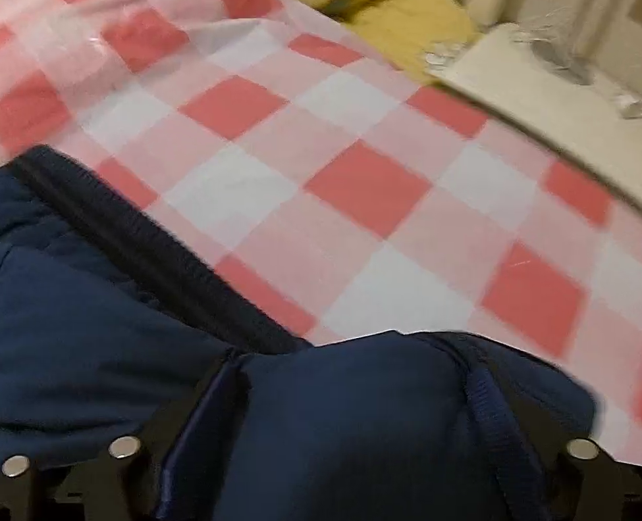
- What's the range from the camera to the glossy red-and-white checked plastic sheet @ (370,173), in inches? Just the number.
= 9.3
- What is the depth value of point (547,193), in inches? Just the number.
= 9.5
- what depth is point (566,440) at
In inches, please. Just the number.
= 2.7
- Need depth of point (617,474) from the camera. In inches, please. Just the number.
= 2.1
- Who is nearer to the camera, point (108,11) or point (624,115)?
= point (108,11)
